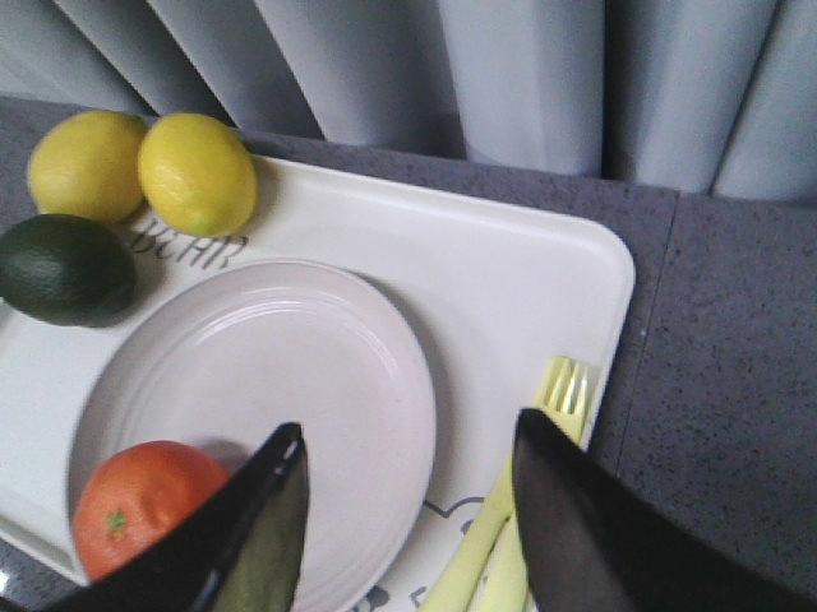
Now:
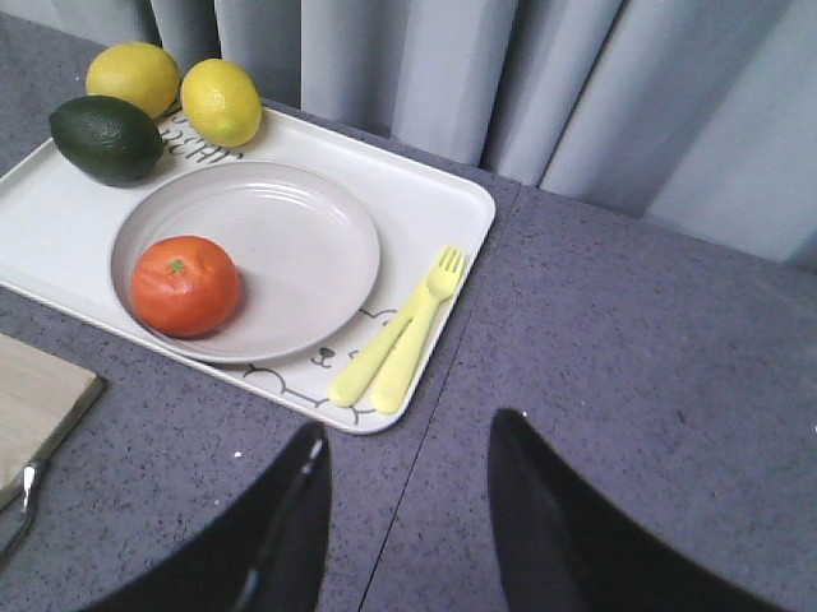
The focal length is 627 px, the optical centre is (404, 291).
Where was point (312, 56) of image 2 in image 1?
[305, 70]
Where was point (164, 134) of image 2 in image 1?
[147, 231]
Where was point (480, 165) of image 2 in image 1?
[603, 170]
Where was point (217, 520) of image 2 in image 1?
on the gripper
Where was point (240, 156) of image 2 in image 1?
[244, 242]
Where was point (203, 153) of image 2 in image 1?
[198, 248]
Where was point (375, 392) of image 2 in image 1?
out of view
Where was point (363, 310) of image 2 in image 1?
[428, 504]
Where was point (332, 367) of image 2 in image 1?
out of view
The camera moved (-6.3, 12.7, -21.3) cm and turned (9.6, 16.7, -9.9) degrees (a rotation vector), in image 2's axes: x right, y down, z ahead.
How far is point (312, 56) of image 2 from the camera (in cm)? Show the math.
Match in image 1: (305, 70)
Lens distortion: small
Without the rotation = (305, 70) rotated by (-9.6, -16.7, 9.9) degrees = (147, 139)
Disparity in x = 147 − 312 = -165 px
Pixels from centre = 147 − 404 = -257 px
Depth = (focal length × move right − pixels from centre × move ahead) / disparity = (627 × (-6.3) − (-257) × (-21.3)) / (-165) = (-3950.1 − 5474.1) / (-165) = -9424.2 / (-165) = 57.1 cm
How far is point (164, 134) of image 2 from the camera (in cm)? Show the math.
Match in image 1: (147, 231)
Lens distortion: small
Without the rotation = (147, 231) rotated by (-9.6, -16.7, 9.9) degrees = (-91, 266)
Disparity in x = -91 − 164 = -255 px
Pixels from centre = -91 − 404 = -495 px
Depth = (focal length × move right − pixels from centre × move ahead) / disparity = (627 × (-6.3) − (-495) × (-21.3)) / (-255) = (-3950.1 − 10543.5) / (-255) = -14493.6 / (-255) = 56.8 cm
